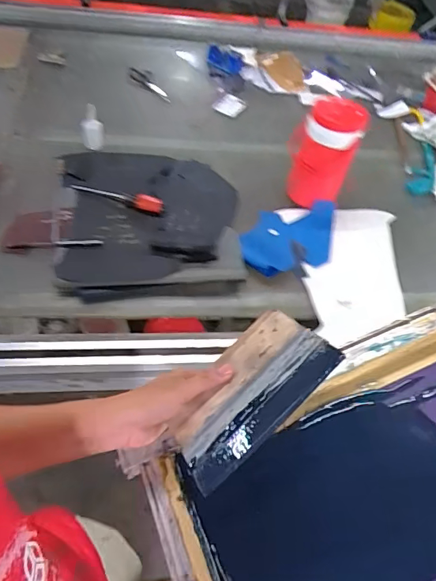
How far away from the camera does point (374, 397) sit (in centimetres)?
56.4

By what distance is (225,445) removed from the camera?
1.450ft

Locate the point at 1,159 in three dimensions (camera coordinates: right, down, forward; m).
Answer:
(-0.510, -0.307, 1.073)

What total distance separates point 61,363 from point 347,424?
493 millimetres

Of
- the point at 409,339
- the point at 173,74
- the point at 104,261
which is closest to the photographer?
the point at 409,339

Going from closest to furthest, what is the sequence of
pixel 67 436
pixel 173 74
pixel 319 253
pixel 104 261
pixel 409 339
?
pixel 67 436
pixel 409 339
pixel 104 261
pixel 319 253
pixel 173 74

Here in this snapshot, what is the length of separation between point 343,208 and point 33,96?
0.848m

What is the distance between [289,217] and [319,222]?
76 millimetres

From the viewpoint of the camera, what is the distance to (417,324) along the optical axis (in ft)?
1.949

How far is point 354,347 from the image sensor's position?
1.907ft

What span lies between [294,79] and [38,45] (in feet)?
2.676

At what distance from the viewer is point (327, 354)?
0.451 m

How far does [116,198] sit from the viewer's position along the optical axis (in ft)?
3.443

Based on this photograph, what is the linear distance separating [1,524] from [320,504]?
34.8cm

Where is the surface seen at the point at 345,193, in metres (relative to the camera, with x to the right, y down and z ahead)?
(0.316, -0.240, 1.135)

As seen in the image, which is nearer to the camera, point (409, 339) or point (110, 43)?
point (409, 339)

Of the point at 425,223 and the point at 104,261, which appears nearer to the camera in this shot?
the point at 104,261

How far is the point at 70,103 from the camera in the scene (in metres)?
1.151

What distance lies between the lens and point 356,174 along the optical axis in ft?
3.856

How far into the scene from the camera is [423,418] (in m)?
0.545

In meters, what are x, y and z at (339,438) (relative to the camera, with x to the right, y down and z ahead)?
(0.146, 0.177, 0.545)

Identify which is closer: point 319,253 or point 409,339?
point 409,339

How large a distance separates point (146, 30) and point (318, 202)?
0.814 meters
